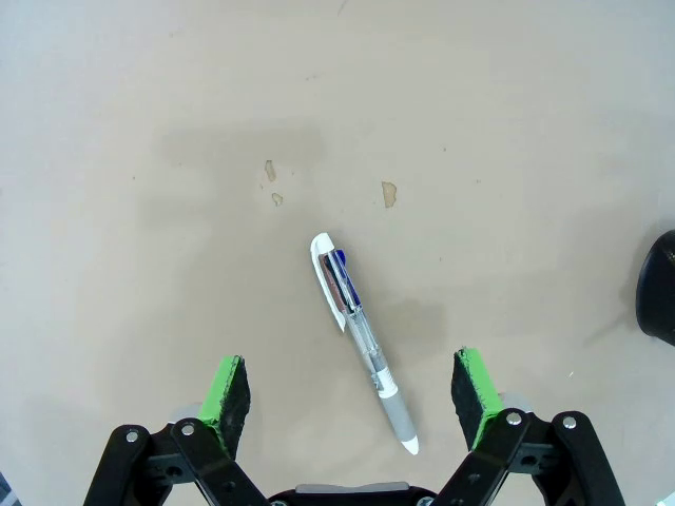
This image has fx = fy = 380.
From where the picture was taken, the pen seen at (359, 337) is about 18.8 cm away.
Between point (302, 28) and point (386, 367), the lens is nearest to point (302, 28).
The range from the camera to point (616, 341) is 21.0 cm.
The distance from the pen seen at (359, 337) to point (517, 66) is 16.8 cm.
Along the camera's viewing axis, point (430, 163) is 18.1 cm out.
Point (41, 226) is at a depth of 17.2 cm.
